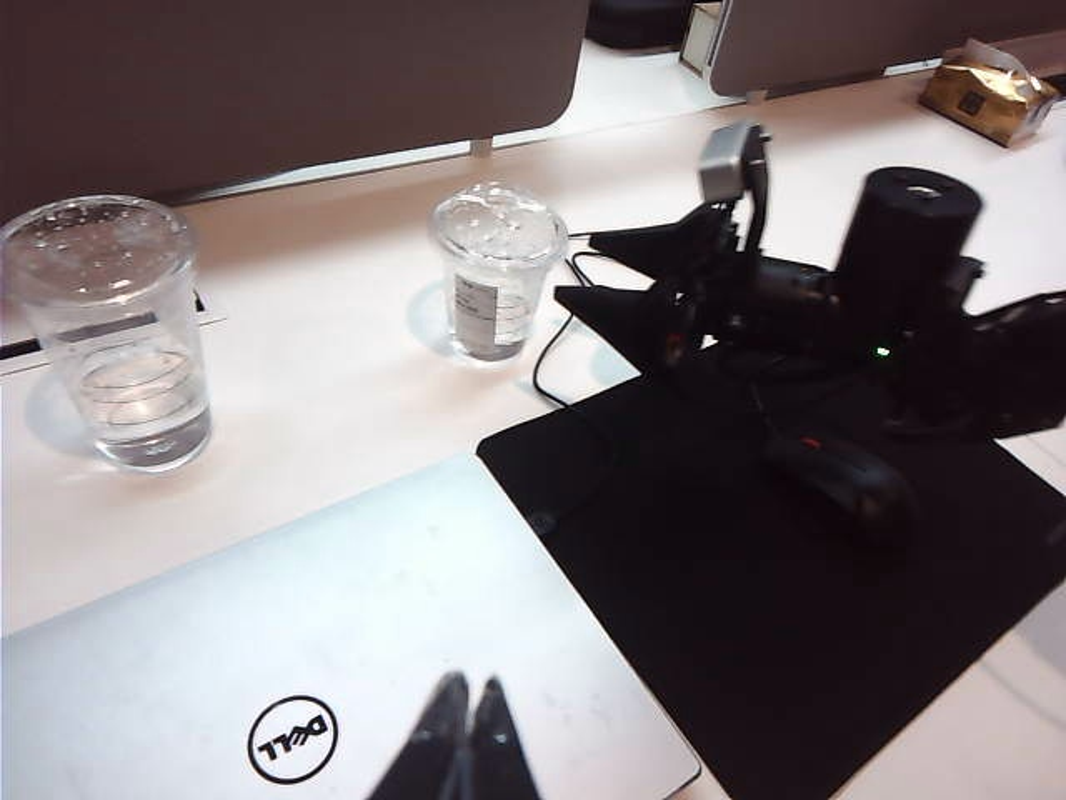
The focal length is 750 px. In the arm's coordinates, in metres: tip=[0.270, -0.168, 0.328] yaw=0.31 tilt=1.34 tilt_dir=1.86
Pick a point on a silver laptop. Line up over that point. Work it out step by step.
Silver laptop: at (199, 669)
Going straight down, the gripper lands: below the image
Offset right in the image ≈ -0.137 m
Offset up in the image ≈ 0.140 m
Image right, in the arm's axes = (cos(yaw), sin(yaw)) = (cos(0.31), sin(0.31)) = (0.952, 0.305)
Image up, in the arm's axes = (-sin(yaw), cos(yaw)) = (-0.305, 0.952)
Move = offset right × image right + offset up × image up = -0.137 × (0.952, 0.305) + 0.140 × (-0.305, 0.952) = (-0.173, 0.091) m
Target = tip + move = (0.270, -0.168) + (-0.173, 0.091) = (0.097, -0.077) m
Distance to move = √((-0.173)² + 0.091²) = 0.195 m
Lined up already (within 0.02 m)? 0.195 ≥ 0.02, so no
